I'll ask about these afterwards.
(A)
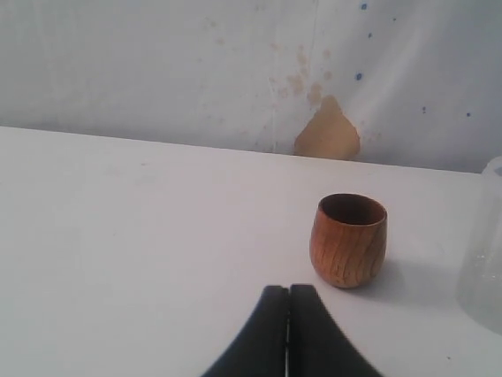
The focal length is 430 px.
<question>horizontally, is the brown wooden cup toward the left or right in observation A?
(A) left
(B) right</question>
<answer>(B)</answer>
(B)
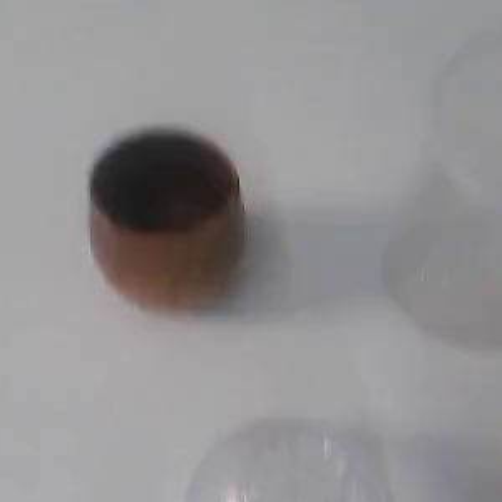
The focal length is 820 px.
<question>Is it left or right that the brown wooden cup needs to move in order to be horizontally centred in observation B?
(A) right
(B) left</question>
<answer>(A)</answer>
